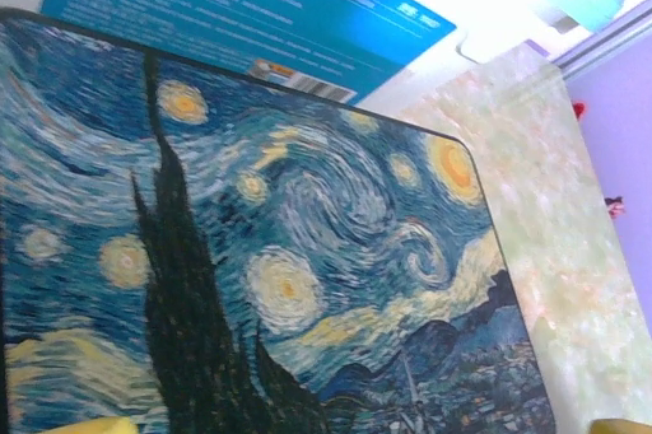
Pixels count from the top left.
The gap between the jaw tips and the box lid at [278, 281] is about 86 millimetres.
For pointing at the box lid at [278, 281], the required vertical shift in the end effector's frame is down.
